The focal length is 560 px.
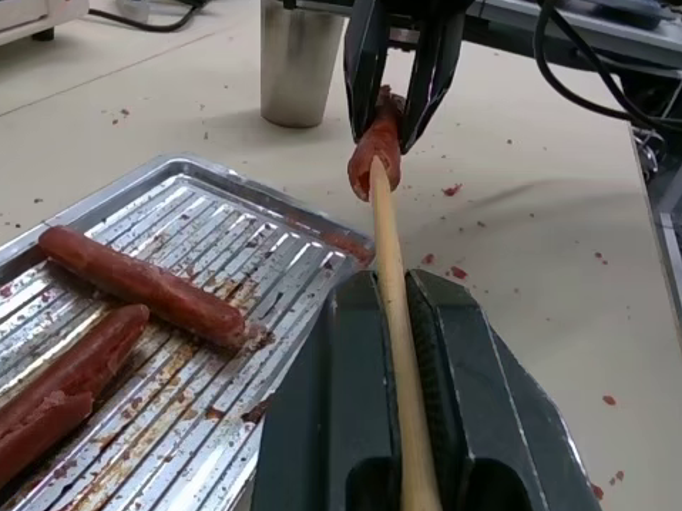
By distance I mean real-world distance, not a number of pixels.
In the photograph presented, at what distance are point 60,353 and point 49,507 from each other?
0.06 m

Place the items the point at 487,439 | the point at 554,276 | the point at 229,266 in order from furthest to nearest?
the point at 554,276
the point at 229,266
the point at 487,439

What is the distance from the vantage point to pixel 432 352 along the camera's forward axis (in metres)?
0.07

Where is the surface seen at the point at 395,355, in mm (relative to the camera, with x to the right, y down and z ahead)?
(7, 14, 79)

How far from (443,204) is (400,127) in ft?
0.51

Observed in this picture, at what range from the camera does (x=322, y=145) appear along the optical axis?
39.3cm

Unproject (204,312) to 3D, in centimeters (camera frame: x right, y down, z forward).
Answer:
(-5.2, 2.2, 21.5)

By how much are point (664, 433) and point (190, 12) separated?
0.57 metres

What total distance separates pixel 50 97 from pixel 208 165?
15.7 cm

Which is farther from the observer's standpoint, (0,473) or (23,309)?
(23,309)

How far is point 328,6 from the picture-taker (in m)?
0.30

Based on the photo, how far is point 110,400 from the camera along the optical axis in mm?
191

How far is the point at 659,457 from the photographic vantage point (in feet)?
0.70

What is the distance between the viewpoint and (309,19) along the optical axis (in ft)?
1.20

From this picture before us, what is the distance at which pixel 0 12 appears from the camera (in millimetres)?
384

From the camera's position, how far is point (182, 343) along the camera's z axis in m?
0.22

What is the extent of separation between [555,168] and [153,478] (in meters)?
0.36

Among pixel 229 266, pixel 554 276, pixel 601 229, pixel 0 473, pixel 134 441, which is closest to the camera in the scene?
pixel 0 473

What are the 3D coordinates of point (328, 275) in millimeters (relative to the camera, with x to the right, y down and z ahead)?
(-6, 9, 266)

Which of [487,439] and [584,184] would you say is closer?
[487,439]

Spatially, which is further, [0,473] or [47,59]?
[47,59]

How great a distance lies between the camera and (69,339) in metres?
0.21

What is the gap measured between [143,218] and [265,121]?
16.3cm
